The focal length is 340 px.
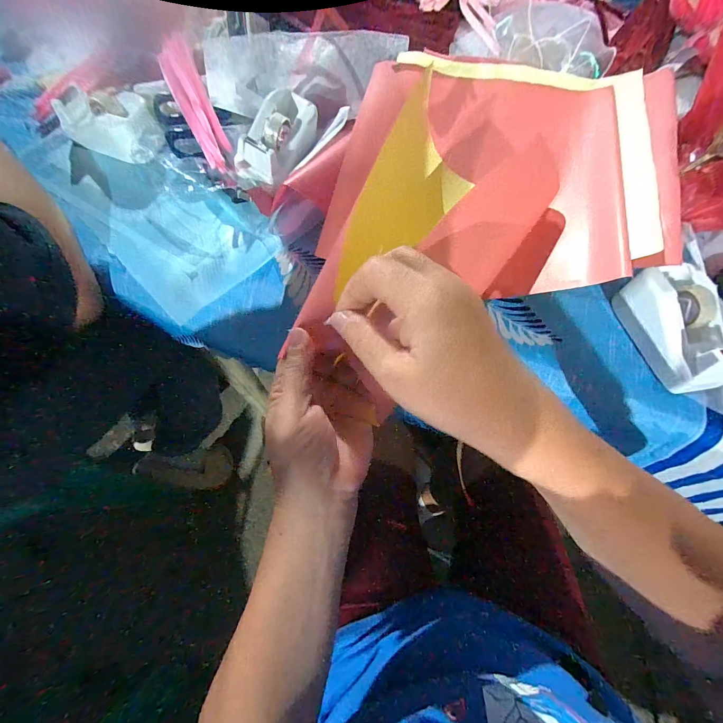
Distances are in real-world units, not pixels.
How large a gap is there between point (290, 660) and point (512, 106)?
1.773ft

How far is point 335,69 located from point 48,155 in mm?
328

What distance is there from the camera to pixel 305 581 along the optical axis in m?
0.21

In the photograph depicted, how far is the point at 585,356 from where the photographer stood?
0.29 m

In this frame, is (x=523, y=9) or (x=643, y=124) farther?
(x=523, y=9)

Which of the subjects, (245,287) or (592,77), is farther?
(592,77)

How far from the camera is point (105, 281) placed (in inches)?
12.45

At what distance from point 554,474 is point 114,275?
38.1 centimetres

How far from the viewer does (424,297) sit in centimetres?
15.5

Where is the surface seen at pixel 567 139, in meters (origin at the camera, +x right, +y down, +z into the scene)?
(0.209, -0.225, 0.346)

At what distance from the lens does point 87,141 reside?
36.5 centimetres

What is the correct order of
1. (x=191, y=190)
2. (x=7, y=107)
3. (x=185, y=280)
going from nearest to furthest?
1. (x=185, y=280)
2. (x=191, y=190)
3. (x=7, y=107)

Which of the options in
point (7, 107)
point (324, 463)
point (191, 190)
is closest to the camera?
point (324, 463)

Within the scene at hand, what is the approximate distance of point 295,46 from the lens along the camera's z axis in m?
0.36

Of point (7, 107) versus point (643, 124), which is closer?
point (643, 124)

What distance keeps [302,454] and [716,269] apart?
426 millimetres

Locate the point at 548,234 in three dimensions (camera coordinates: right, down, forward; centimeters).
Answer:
(17.1, -11.6, 31.2)

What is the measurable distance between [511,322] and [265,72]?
0.36 metres

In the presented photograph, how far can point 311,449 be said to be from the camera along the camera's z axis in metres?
0.20

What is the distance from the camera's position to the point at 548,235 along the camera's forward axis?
311 millimetres

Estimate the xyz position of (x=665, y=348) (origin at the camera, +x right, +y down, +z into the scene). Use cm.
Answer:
(24.2, -1.0, 27.2)

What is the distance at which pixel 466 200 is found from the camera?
0.863ft

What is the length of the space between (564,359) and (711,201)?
206mm
